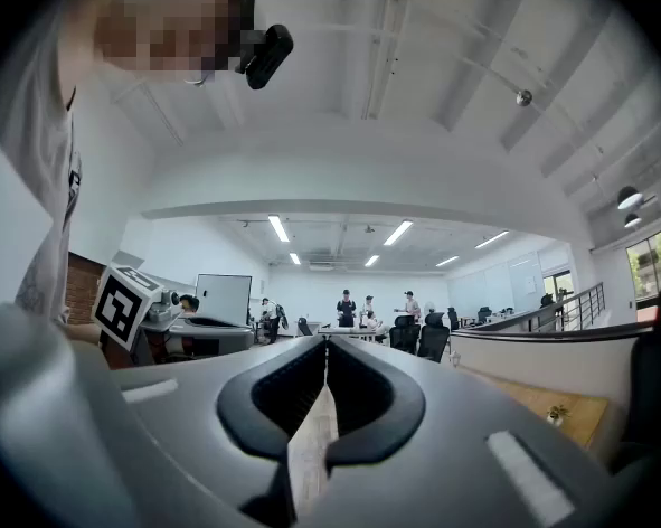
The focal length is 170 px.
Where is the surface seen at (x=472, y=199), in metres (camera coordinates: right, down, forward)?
(1.615, -0.714, 1.501)

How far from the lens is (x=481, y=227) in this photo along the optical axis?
4213 mm

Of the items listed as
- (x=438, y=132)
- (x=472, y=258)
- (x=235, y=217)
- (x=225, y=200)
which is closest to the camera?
(x=225, y=200)

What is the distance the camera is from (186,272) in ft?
8.51

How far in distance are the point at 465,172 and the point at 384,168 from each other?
1.16 meters

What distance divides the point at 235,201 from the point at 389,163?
1.59 meters

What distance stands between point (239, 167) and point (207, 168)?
44.1 cm

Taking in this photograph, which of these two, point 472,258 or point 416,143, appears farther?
point 472,258

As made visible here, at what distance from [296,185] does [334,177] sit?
36.4 cm

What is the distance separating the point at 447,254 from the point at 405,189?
5797mm

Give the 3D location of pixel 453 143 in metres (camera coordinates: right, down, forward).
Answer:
(1.743, -1.679, 1.736)

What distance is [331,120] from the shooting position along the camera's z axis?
1.70 metres

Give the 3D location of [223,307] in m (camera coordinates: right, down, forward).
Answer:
(-1.827, 0.748, 2.564)

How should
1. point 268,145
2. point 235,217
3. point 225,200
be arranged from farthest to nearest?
1. point 235,217
2. point 268,145
3. point 225,200

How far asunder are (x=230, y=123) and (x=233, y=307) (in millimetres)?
2697

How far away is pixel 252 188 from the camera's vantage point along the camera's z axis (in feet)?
4.66

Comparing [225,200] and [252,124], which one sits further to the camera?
[252,124]

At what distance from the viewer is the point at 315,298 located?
229.31 inches

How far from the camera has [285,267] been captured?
608.3 centimetres

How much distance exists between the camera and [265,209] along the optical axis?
1544mm

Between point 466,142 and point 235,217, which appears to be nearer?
point 466,142

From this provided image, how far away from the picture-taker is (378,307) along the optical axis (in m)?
5.82

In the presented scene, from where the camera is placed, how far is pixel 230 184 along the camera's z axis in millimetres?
1429
